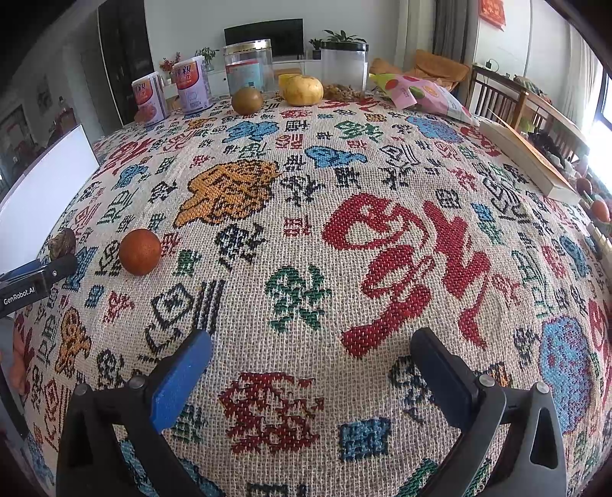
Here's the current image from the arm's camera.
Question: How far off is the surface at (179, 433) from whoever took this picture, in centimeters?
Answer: 8.0 cm

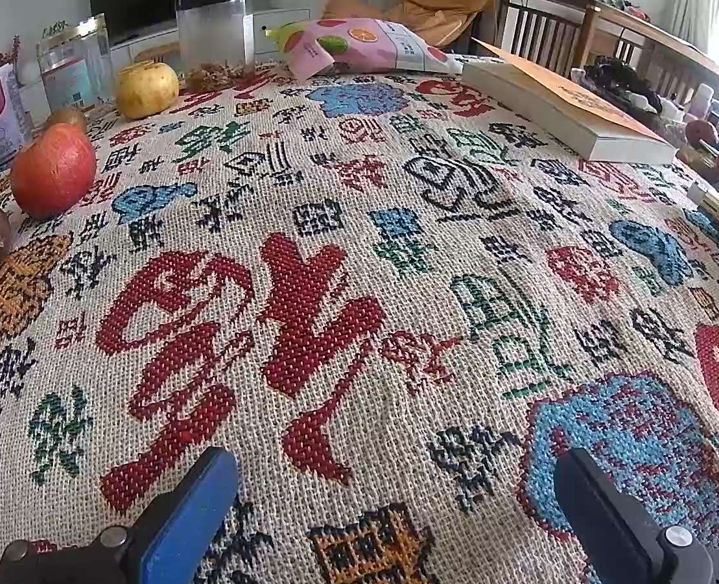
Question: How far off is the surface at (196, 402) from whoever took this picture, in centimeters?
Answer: 12.7 cm

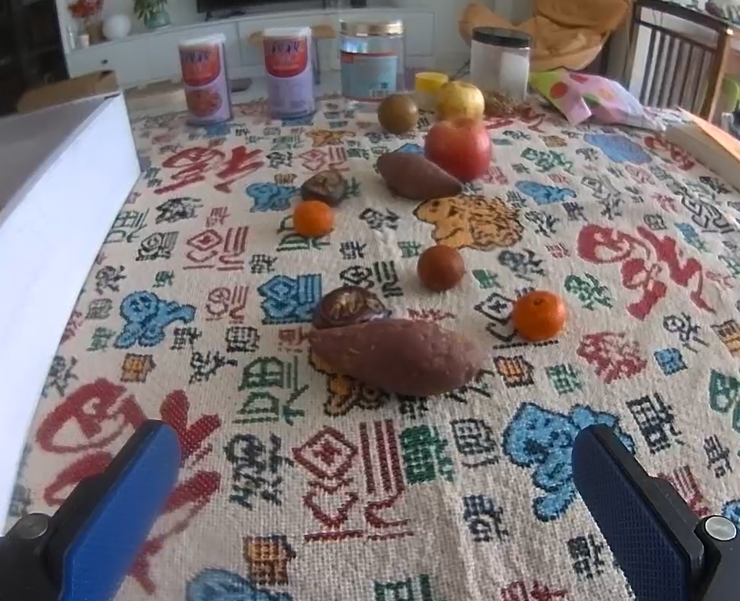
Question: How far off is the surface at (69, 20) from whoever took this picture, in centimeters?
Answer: 221.9 cm

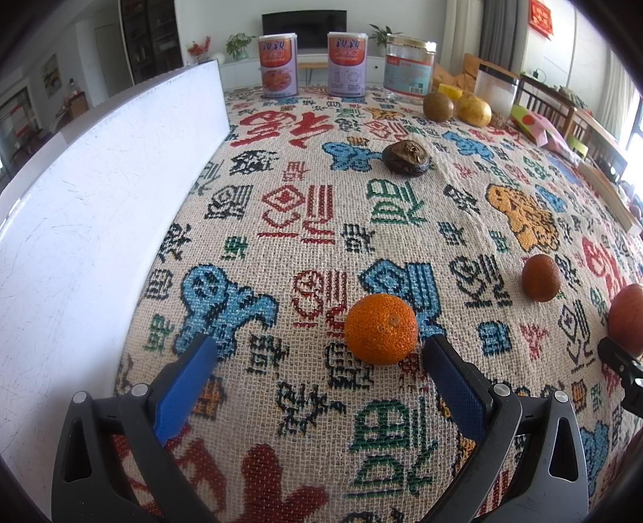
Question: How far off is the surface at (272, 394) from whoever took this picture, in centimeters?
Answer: 9.9 cm

